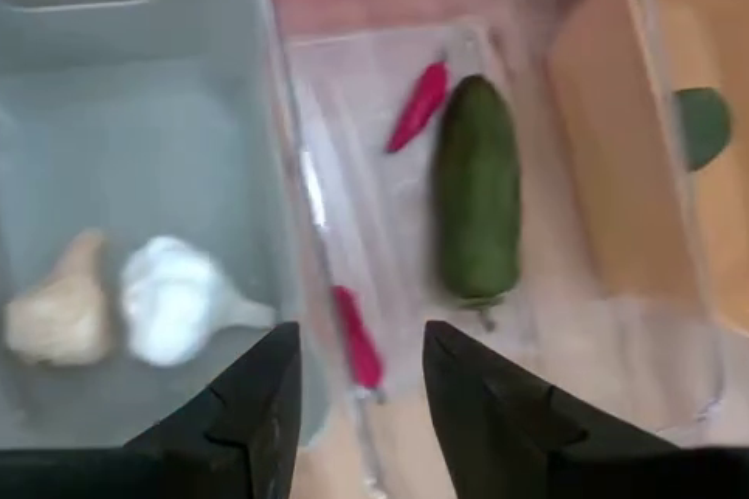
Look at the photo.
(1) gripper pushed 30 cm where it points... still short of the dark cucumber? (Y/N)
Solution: N
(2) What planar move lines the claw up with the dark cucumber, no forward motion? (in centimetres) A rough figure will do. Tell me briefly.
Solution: 7 cm right and 0 cm up, then it's aligned.
